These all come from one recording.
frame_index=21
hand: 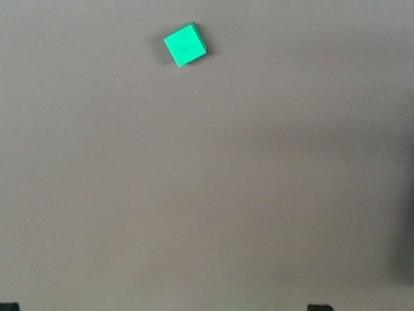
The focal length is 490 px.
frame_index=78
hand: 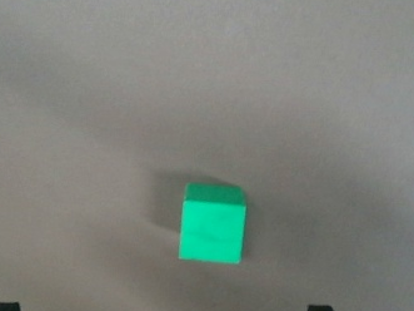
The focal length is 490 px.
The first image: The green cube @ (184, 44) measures 0.037 m across.
